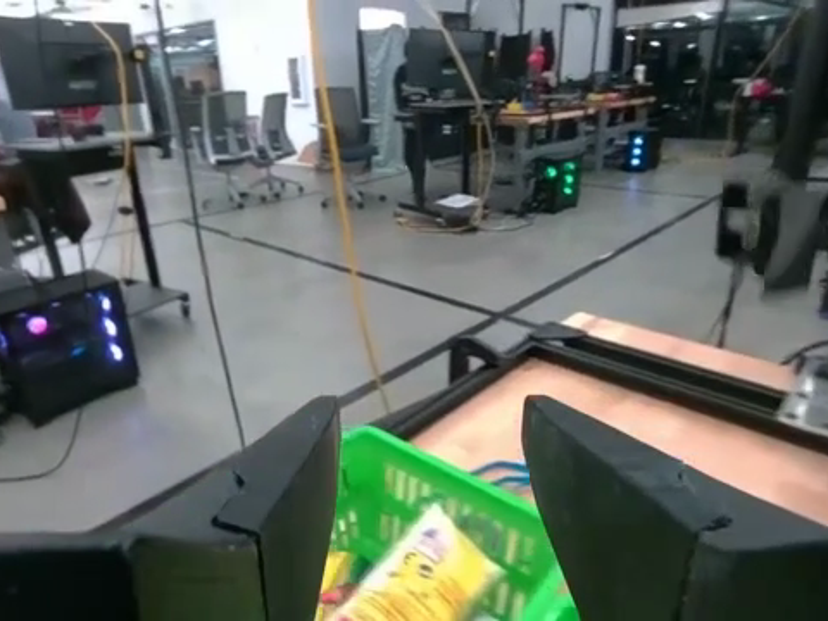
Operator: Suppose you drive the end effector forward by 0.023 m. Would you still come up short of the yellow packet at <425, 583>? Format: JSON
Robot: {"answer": true}
